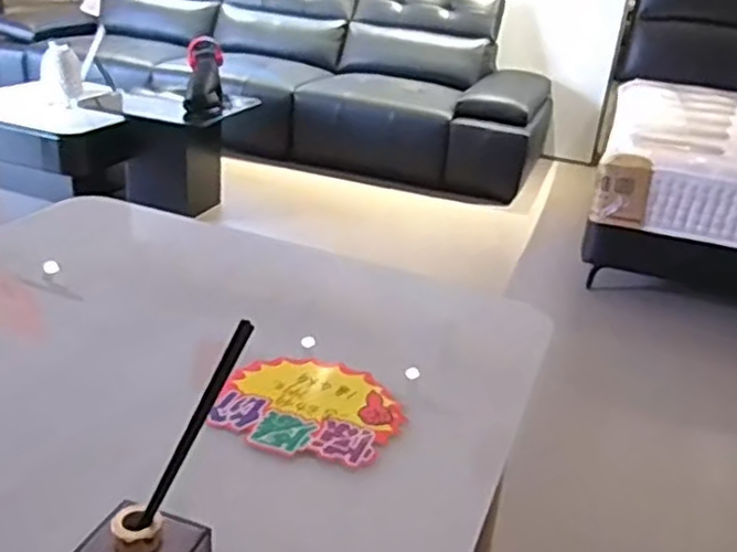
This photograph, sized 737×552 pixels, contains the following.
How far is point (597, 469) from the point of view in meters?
1.63

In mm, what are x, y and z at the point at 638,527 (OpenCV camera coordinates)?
(595, 553, 1621)

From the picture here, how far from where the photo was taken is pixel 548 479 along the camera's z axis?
62.58 inches

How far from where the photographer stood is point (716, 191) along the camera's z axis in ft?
8.65

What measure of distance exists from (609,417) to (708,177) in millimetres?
1333

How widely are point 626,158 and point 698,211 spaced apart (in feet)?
1.07

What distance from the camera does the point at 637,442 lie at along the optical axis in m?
1.66

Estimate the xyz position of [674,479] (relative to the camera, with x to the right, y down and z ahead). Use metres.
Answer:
(0.682, 0.454, 1.640)

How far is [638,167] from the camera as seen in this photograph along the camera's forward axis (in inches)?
105.32

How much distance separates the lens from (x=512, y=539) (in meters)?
1.59

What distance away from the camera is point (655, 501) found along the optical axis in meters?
1.63

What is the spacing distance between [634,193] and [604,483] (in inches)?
55.81

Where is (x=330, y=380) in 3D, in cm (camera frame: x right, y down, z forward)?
(-4.0, 11.1, 78.1)

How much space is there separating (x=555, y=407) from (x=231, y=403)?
1.09 metres

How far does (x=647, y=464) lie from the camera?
164.9cm

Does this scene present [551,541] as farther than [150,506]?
Yes

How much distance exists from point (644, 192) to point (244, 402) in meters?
2.31

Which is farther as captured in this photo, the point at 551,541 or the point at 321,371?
the point at 551,541

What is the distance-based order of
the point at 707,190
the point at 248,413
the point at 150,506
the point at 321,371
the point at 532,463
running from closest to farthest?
the point at 150,506 → the point at 248,413 → the point at 321,371 → the point at 532,463 → the point at 707,190

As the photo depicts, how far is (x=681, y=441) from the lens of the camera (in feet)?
5.46

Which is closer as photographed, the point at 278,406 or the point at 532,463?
the point at 278,406

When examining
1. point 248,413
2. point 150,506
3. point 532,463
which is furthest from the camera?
point 532,463

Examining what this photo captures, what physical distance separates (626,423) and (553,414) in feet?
0.57
